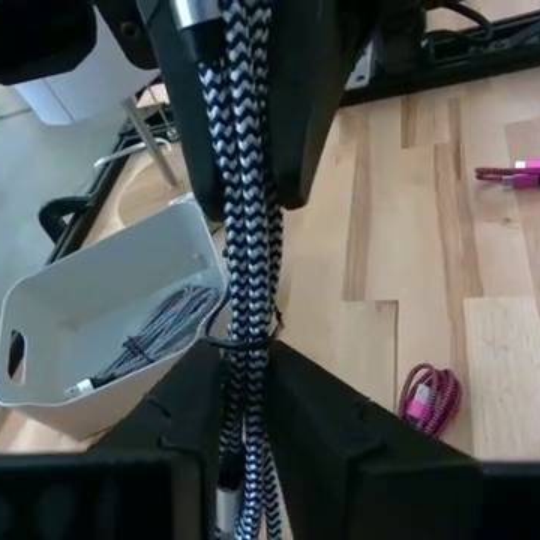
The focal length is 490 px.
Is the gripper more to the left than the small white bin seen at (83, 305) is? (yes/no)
No.
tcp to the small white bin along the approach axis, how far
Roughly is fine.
The small white bin: 334 mm.
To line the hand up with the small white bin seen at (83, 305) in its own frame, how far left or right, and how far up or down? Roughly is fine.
Go 124 mm to the left and 133 mm down.
